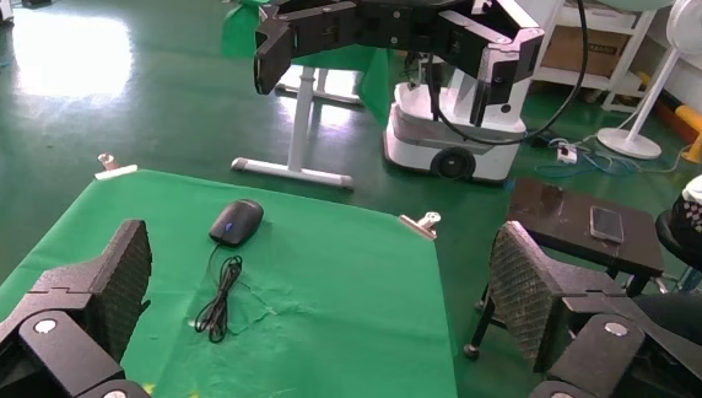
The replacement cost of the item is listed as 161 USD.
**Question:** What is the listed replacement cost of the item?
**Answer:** The listed replacement cost is 161 USD.

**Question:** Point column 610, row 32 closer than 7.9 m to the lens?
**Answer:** yes

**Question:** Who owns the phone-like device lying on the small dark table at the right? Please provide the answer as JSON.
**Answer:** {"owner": null, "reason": "The photo does not show who owns the device."}

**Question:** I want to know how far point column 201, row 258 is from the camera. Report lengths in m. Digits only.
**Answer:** 0.72

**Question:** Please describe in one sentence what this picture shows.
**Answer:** The picture shows a black computer mouse with a bundled cable on a green cloth between two dark gripper jaws, with a white wheeled robot and other furniture on a green floor in the background.

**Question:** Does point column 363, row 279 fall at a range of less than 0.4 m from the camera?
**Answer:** no

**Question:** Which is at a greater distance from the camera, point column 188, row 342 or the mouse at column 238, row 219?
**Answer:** mouse at column 238, row 219

